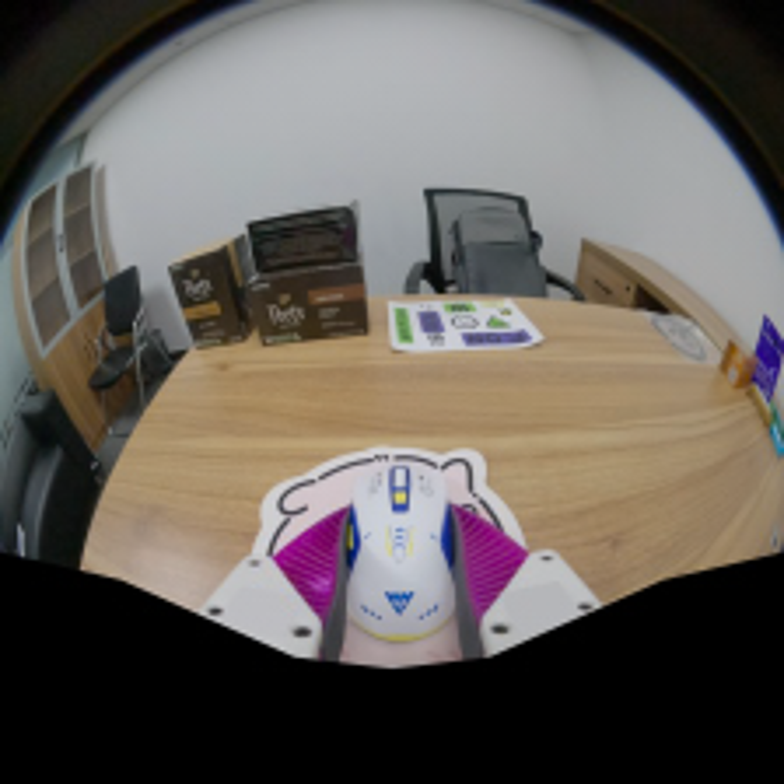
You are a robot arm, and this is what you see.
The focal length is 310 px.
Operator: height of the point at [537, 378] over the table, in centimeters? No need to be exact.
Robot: 0
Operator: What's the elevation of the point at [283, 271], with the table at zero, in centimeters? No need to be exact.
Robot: 10
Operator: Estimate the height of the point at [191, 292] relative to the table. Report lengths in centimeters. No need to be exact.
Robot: 10
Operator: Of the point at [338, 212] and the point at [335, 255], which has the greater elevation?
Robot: point at [338, 212]
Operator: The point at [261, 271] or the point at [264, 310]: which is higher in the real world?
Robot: point at [261, 271]
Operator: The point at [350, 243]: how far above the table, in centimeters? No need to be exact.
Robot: 12
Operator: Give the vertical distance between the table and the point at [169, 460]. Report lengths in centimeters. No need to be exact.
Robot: 0
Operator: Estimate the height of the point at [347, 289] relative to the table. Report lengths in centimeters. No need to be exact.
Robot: 7
